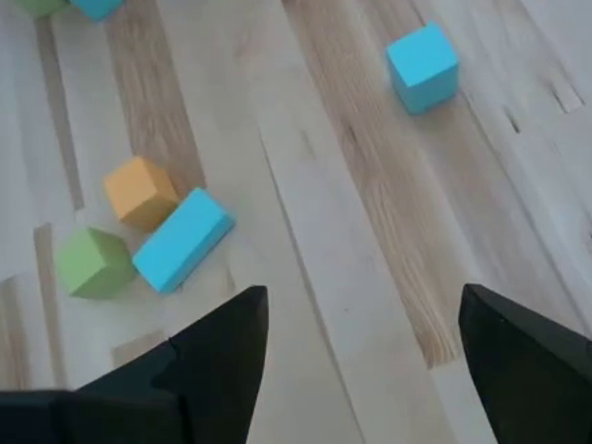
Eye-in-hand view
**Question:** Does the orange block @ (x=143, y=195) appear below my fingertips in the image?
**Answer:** no

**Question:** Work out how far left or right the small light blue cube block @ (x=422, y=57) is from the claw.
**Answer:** right by 4.0 centimetres

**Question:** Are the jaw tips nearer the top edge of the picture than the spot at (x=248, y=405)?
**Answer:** yes

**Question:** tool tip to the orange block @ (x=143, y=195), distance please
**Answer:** roughly 18.9 centimetres

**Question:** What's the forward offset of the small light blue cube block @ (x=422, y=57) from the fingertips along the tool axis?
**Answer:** roughly 15.2 centimetres

